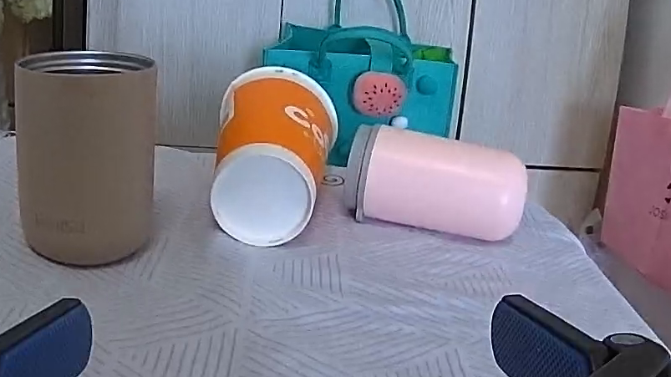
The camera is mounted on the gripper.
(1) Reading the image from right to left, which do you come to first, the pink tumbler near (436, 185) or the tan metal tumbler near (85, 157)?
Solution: The pink tumbler
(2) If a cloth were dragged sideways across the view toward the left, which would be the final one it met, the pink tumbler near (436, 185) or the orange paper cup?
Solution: The orange paper cup
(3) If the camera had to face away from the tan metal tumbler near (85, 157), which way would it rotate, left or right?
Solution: Right
